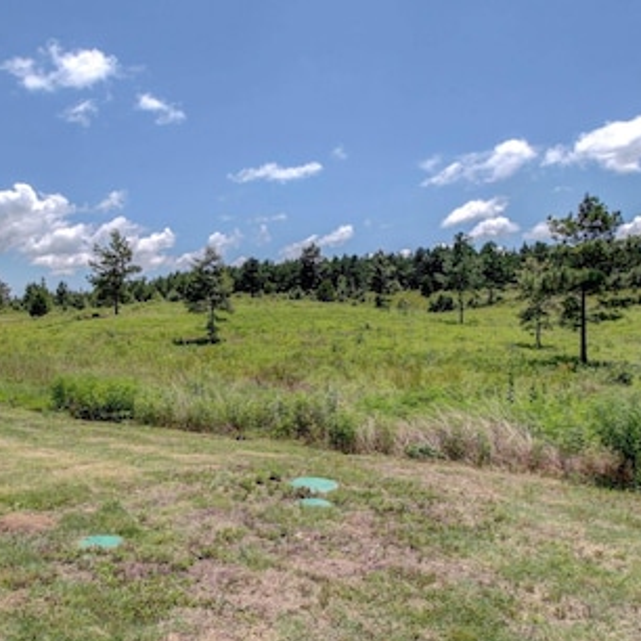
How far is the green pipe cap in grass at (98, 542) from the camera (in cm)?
538.7
